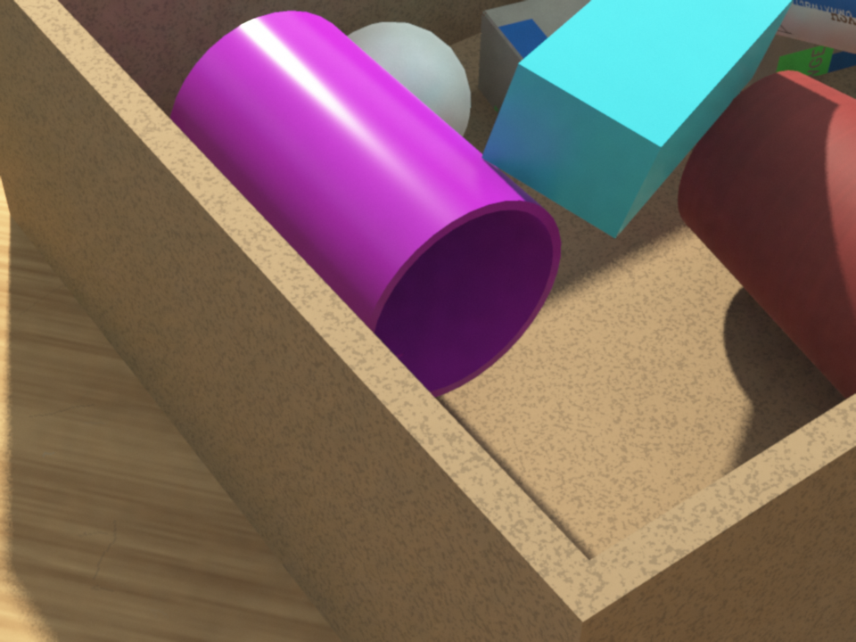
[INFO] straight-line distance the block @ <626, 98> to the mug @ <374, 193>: 70 millimetres
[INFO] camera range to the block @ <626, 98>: 385 millimetres
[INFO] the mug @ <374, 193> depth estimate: 387 millimetres
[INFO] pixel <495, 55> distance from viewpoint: 551 millimetres
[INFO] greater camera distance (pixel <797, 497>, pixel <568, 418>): pixel <568, 418>
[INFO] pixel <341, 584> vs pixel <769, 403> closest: pixel <341, 584>
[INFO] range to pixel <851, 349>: 419 millimetres
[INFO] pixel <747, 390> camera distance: 470 millimetres
